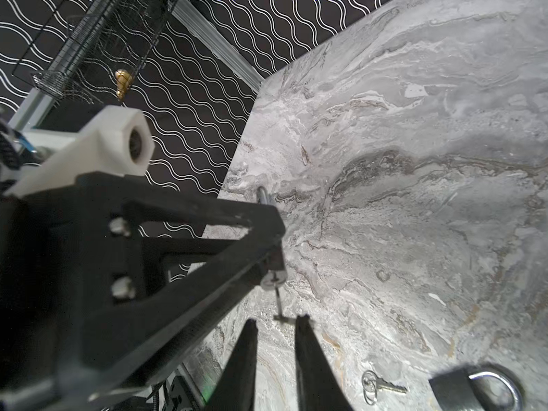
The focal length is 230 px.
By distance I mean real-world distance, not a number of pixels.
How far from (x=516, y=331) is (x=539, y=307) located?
2.3 cm

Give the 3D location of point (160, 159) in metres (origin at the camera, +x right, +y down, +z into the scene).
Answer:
(-0.292, -0.111, 0.593)

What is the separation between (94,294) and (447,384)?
0.779ft

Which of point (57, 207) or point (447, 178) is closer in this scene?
point (57, 207)

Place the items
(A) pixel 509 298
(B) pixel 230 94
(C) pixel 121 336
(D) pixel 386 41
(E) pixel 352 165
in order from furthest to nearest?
(B) pixel 230 94
(D) pixel 386 41
(E) pixel 352 165
(A) pixel 509 298
(C) pixel 121 336

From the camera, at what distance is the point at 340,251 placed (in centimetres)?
29.7

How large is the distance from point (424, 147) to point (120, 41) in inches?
26.03

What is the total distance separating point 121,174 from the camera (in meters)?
0.140

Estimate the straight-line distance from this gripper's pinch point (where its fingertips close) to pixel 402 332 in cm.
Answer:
18.4

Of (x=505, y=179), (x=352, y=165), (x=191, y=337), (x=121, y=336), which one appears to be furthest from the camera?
(x=352, y=165)

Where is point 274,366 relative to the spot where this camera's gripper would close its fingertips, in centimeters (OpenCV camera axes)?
(0.0, 14.8, 21.0)

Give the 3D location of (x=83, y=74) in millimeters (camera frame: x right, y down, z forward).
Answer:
(-407, -263, 488)

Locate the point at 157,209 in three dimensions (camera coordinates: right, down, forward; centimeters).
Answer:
(-4.7, 0.1, 9.2)

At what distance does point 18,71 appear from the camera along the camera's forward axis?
425mm

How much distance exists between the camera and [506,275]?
0.600ft

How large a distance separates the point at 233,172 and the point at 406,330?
0.495 meters

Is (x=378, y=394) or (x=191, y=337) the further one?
(x=378, y=394)

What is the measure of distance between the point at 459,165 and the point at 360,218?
0.114m

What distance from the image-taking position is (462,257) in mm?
207

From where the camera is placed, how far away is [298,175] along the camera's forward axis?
0.414m

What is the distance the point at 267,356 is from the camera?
0.318m

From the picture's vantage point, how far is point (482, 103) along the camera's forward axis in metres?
0.240

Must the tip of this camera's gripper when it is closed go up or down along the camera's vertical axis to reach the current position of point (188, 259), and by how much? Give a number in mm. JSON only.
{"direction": "up", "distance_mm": 19}

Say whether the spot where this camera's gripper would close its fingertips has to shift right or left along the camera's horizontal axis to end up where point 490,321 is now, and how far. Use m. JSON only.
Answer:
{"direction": "right", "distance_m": 0.170}

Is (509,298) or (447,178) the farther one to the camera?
(447,178)

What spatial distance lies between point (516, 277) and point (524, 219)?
4.6 centimetres

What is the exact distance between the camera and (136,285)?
7.9cm
